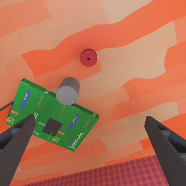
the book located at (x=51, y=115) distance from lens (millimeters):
381
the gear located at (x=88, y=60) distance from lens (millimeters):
309
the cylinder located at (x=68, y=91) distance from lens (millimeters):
302
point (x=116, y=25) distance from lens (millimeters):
299
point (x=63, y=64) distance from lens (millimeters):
336
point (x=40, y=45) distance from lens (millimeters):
315
